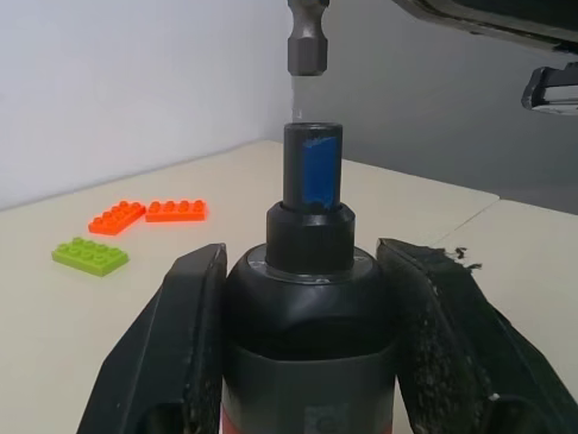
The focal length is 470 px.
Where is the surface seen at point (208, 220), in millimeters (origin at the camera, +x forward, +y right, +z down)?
(511, -89, 4)

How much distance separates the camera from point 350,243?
84 mm

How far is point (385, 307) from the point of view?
8.3cm

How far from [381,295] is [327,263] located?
0.44 inches

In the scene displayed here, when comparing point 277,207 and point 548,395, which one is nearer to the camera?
point 548,395

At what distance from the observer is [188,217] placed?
20.05 inches

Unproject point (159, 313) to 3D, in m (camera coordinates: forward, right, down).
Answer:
(0.071, -0.020, 0.015)

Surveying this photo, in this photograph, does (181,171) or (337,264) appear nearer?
(337,264)

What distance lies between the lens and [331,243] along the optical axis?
3.20 inches

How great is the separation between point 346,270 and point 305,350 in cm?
1.6

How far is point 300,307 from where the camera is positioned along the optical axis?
0.254 feet

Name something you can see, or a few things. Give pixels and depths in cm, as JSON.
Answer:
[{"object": "screwdriver", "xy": [308, 344], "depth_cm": 7.7}]

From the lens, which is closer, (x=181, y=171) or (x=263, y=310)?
(x=263, y=310)

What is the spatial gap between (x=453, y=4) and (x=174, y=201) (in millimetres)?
518

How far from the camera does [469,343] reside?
65mm

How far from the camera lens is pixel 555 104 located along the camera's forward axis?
134mm

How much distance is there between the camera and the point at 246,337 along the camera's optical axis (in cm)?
8.0

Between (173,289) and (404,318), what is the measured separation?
4.1 cm
